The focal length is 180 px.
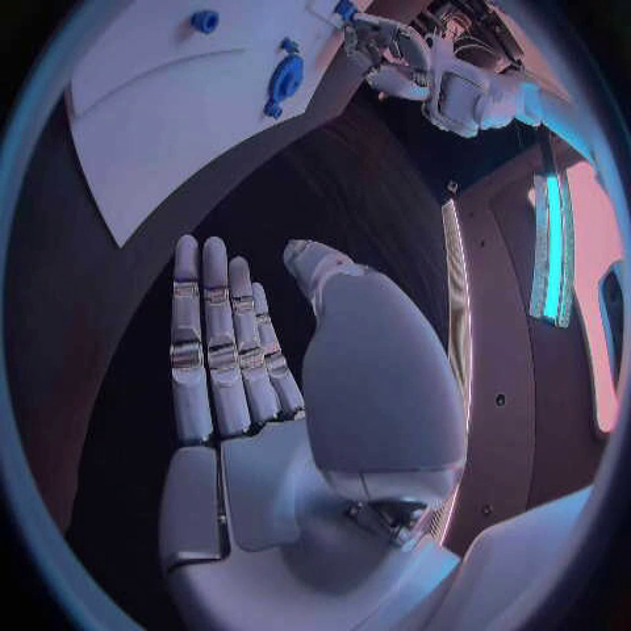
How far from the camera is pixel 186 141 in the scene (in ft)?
0.36

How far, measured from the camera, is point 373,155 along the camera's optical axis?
4.301 ft

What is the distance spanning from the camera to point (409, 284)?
3.498 feet

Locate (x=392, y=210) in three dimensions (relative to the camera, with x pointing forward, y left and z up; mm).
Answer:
(1184, -625, 642)

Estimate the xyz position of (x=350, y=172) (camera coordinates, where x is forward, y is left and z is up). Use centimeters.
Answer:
(102.7, -26.4, 76.8)

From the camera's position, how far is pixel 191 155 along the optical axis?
0.13 m

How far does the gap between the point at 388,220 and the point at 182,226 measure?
1.24 meters

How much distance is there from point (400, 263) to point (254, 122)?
3.612 ft

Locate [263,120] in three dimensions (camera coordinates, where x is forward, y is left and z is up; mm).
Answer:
(197, 71, 233)

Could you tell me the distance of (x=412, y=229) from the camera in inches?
50.95

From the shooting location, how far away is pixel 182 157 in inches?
4.68

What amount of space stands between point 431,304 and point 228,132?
1.48 meters

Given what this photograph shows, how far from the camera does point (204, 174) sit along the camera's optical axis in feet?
0.58

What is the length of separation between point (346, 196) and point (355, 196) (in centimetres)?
9.0

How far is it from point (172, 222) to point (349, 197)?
979 mm

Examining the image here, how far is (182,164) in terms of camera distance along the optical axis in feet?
0.41

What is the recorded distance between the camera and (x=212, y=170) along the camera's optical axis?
0.606 feet

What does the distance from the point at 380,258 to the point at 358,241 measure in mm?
171
